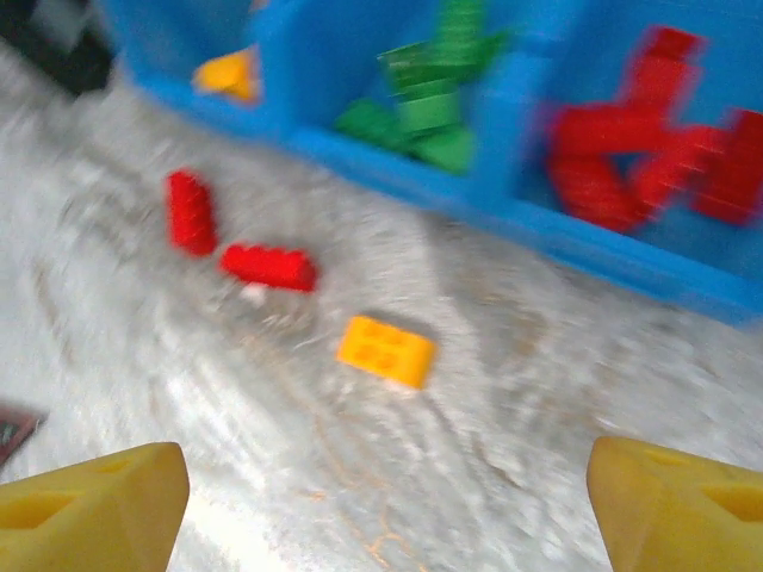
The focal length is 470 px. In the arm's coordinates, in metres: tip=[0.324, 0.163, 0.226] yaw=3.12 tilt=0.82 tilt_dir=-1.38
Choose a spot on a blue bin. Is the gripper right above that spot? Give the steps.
Blue bin: at (353, 32)
Where the gripper would land: (463, 458)
Error right in the picture ≈ -0.053 m
Error up in the picture ≈ 0.300 m
Picture right, in the arm's axes = (cos(yaw), sin(yaw)) = (cos(3.12), sin(3.12)) = (-1.000, 0.022)
Picture up, in the arm's axes = (-sin(yaw), cos(yaw)) = (-0.022, -1.000)
Move = error right × picture right + error up × picture up = -0.053 × (-1.000, 0.022) + 0.300 × (-0.022, -1.000) = (0.046, -0.301) m
Target = tip + move = (0.324, 0.163) + (0.046, -0.301) = (0.370, -0.138) m
Length of the move = √(0.046² + (-0.301)²) = 0.304 m
Lined up (within 0.02 m)? 0.304 ≥ 0.02, so no
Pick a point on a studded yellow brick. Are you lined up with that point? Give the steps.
Studded yellow brick: at (379, 348)
Where the gripper would land: (463, 458)
Error right in the picture ≈ -0.046 m
Error up in the picture ≈ 0.067 m
Picture right, in the arm's axes = (cos(yaw), sin(yaw)) = (cos(3.12), sin(3.12)) = (-1.000, 0.022)
Picture up, in the arm's axes = (-sin(yaw), cos(yaw)) = (-0.022, -1.000)
Move = error right × picture right + error up × picture up = -0.046 × (-1.000, 0.022) + 0.067 × (-0.022, -1.000) = (0.045, -0.068) m
Target = tip + move = (0.324, 0.163) + (0.045, -0.068) = (0.369, 0.095) m
Length of the move = √(0.045² + (-0.068)²) = 0.082 m
Lined up (within 0.02 m)? 0.082 ≥ 0.02, so no
